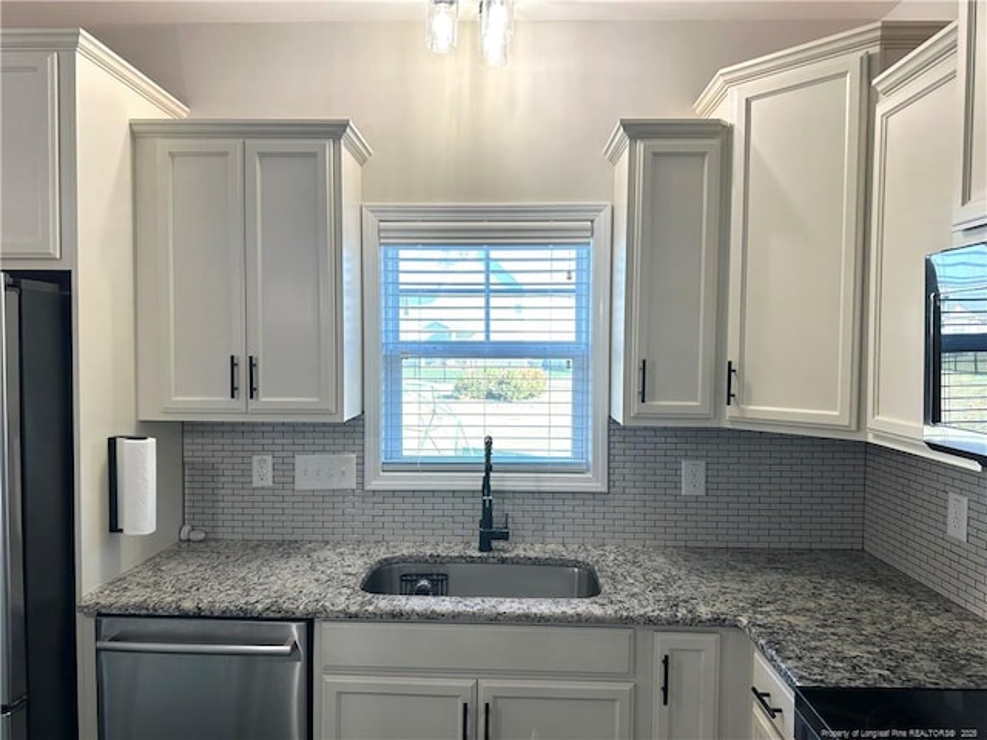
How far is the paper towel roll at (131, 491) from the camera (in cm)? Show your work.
Edges: (132, 436), (131, 536)
Actual size ≈ 30.3 cm
Apparent size = sqrt((132 - 131)^2 + (536 - 436)^2) = 100 px
Focal length ≈ 630 px
Depth = focal length * actual size / apparent size = 630 * 30.3 / 100 = 190.9 cm
